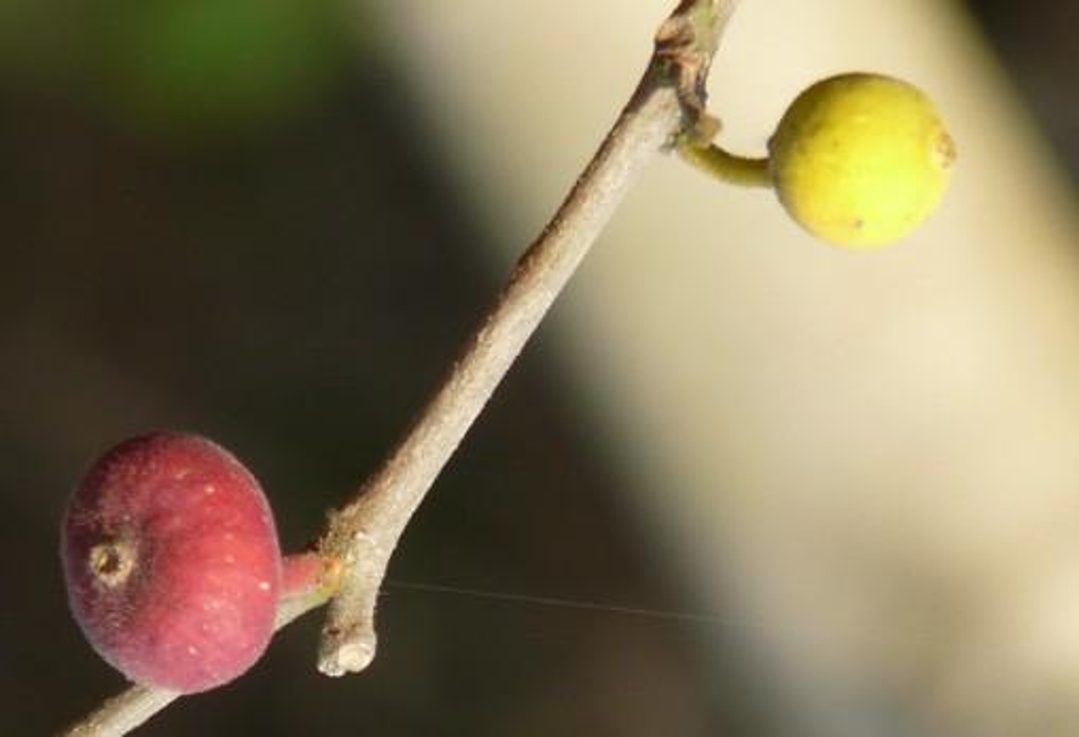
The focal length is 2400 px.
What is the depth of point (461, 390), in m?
0.132
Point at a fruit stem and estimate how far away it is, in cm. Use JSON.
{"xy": [728, 164], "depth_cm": 13.8}
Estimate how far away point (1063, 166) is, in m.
0.206
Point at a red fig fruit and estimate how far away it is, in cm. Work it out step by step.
Location: (172, 562)
Edge pixels: (145, 435), (202, 689)
Size in the image = sqrt((202 - 145)^2 + (689 - 435)^2) = 260 px
Physical size ≈ 1.3 cm
Depth = focal length * physical size / size in the image = 2400 * 1.3 / 260 = 12.0 cm
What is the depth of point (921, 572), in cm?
20.5
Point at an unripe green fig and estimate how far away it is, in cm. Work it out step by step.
Location: (861, 159)
Edge pixels: (772, 174), (952, 142)
Size in the image = sqrt((952 - 772)^2 + (174 - 142)^2) = 183 px
Physical size ≈ 1.0 cm
Depth = focal length * physical size / size in the image = 2400 * 1.0 / 183 = 13.1 cm
